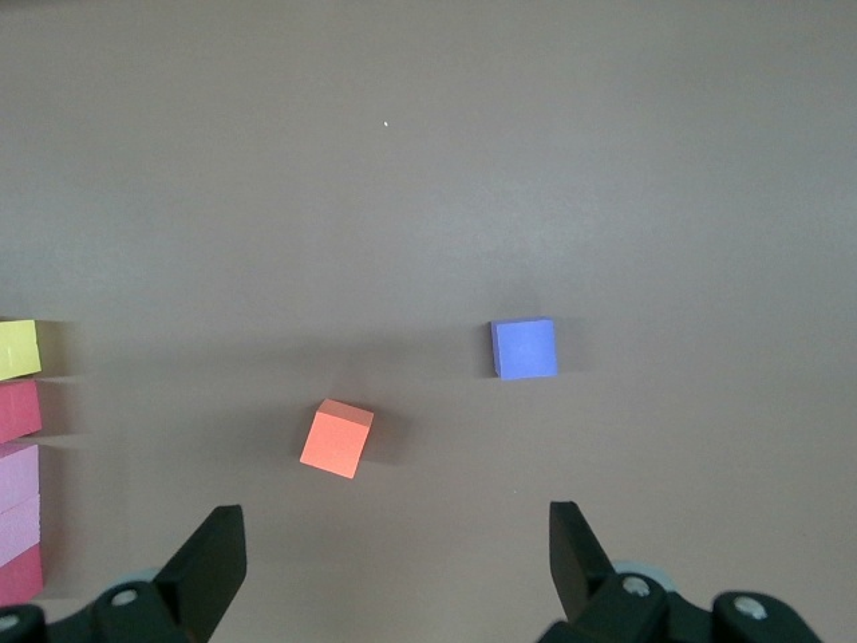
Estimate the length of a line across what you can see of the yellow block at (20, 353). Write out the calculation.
Actual size ~ 6.2 cm
Edge pixels: (20, 320), (20, 375)
Apparent size = 375 - 320 = 55 px
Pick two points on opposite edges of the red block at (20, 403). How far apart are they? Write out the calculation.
Actual size ~ 6.2 cm
Edge pixels: (20, 381), (20, 436)
Apparent size = 436 - 381 = 55 px
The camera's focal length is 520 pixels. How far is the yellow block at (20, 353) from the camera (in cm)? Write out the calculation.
Depth = focal length * actual size / apparent size = 520 * 6.2 / 55 = 58.6 cm
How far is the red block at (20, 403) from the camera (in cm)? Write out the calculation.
Depth = focal length * actual size / apparent size = 520 * 6.2 / 55 = 58.6 cm
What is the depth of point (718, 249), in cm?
59.0
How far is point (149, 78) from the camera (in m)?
0.578
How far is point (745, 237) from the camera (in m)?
0.589
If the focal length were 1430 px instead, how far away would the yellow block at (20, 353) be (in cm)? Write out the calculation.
Depth = focal length * actual size / apparent size = 1430 * 6.2 / 55 = 161.2 cm
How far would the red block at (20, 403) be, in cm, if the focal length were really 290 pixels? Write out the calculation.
Depth = focal length * actual size / apparent size = 290 * 6.2 / 55 = 32.7 cm
